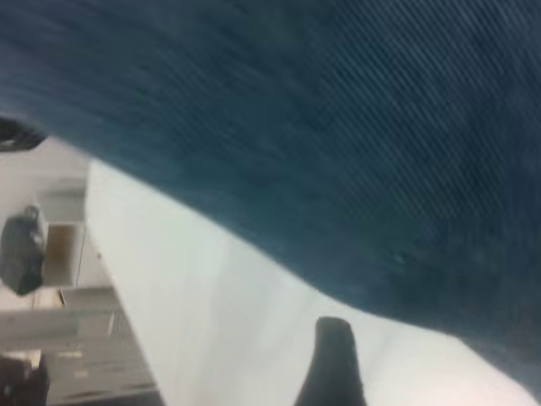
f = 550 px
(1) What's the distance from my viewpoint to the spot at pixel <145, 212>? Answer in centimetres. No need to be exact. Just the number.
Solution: 61
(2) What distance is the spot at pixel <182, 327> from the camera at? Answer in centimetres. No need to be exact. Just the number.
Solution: 51
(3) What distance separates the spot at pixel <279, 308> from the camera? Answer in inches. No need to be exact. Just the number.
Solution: 15
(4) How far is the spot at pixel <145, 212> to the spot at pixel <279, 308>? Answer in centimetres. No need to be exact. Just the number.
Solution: 29
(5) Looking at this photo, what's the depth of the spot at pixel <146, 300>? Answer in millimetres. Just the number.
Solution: 596
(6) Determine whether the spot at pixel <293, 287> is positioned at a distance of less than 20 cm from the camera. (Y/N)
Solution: N
